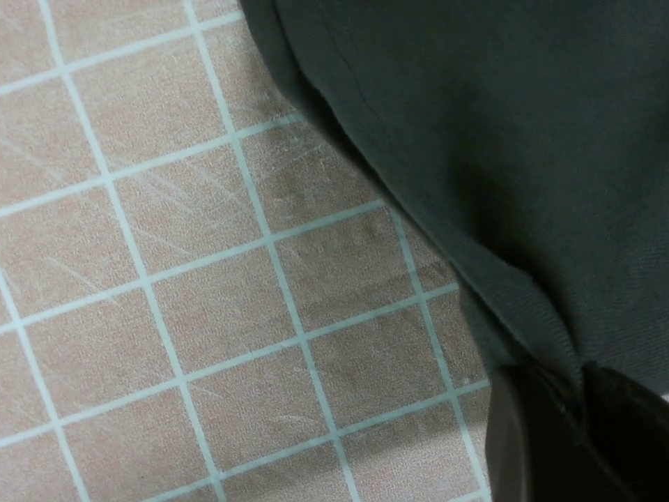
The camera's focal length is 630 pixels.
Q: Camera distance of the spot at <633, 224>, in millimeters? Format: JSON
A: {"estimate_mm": 239}
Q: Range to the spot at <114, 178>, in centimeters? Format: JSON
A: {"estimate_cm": 22.9}
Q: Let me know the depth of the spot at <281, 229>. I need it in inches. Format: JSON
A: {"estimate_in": 9.3}
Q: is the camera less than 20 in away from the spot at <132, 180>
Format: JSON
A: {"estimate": true}
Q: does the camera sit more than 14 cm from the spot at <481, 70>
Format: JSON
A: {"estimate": true}
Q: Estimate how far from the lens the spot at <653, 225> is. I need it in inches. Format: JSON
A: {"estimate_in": 9.4}
